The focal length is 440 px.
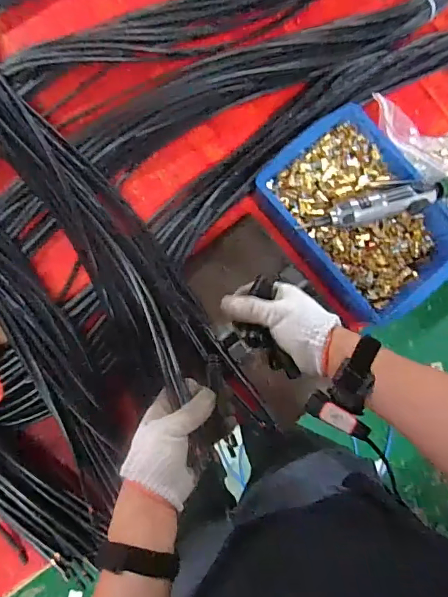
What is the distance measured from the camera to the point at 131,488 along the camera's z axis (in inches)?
17.48

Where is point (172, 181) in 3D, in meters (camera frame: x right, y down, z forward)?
(-0.089, -0.194, 0.718)

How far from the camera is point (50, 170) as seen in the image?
622 mm

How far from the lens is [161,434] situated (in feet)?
1.531

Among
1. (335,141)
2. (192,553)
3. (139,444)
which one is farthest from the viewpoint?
(335,141)

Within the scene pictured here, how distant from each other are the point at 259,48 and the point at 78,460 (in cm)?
73.8

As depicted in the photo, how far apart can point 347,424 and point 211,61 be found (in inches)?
24.67

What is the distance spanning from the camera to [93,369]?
62.5cm

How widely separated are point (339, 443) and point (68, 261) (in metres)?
0.517

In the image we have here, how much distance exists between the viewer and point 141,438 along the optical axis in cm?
47.8

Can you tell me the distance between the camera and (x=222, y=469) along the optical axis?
64.4cm

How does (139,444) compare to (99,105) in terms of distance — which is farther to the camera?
(99,105)

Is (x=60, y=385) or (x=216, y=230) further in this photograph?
(x=216, y=230)

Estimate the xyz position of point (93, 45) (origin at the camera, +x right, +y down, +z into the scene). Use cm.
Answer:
(-21.9, -41.9, 70.7)

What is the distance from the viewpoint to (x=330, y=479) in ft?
2.048

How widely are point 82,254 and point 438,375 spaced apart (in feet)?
1.617

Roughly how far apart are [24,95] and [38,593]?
4.744 ft

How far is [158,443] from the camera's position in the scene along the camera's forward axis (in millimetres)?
462

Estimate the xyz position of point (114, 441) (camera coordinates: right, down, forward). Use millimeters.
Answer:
(-158, 205, 610)

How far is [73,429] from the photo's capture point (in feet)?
1.968

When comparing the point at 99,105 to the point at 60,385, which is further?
the point at 99,105

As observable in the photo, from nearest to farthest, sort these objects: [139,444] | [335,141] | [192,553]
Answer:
[139,444], [192,553], [335,141]

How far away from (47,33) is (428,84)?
669 millimetres
